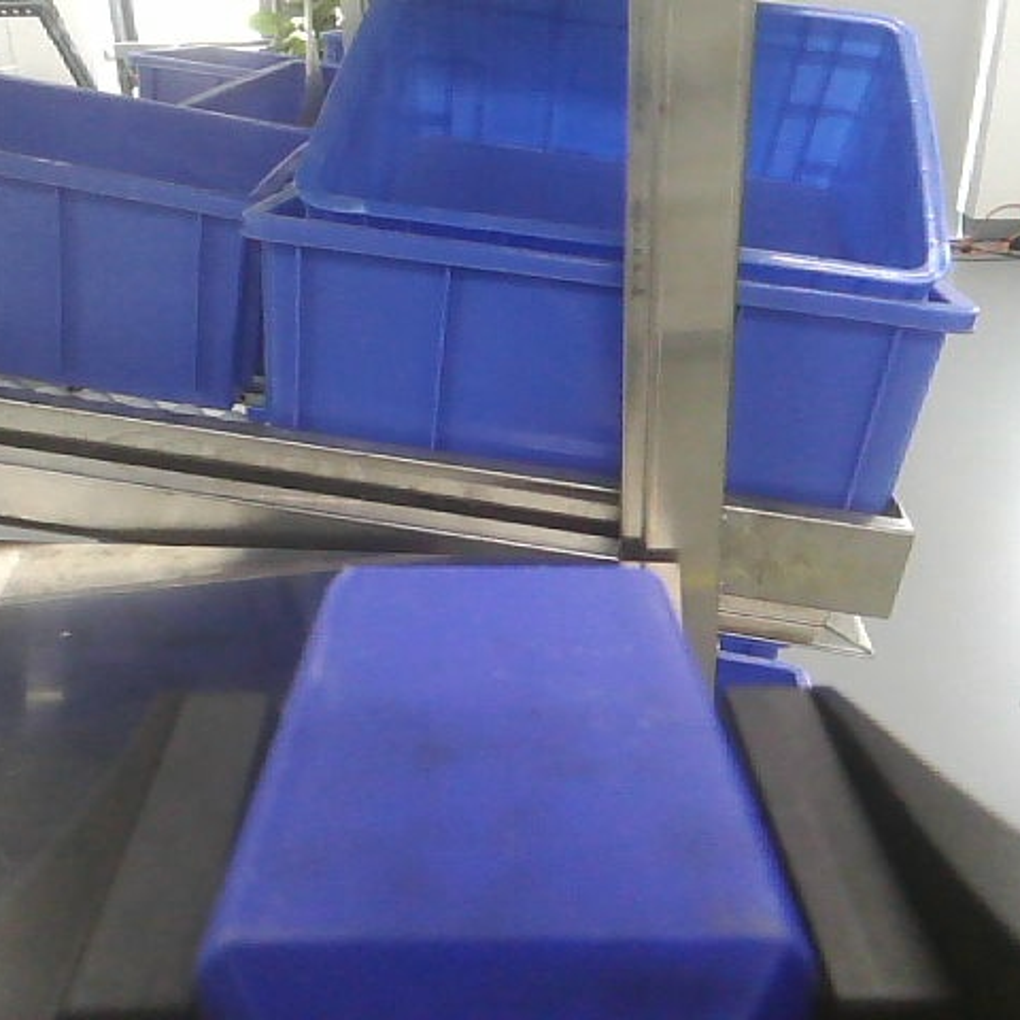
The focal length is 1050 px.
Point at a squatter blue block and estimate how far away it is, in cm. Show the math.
Position in the image: (504, 823)
Endpoints: (256, 793), (751, 793)
Apparent span = 751 - 256 = 495 px
Actual span: about 4.2 cm
Depth = focal length * actual span / apparent span = 1050 * 4.2 / 495 = 8.9 cm
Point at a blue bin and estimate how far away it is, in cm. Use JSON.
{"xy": [18, 228], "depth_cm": 73.7}
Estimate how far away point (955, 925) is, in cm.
7.7
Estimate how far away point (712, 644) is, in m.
0.666
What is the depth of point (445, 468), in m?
0.703
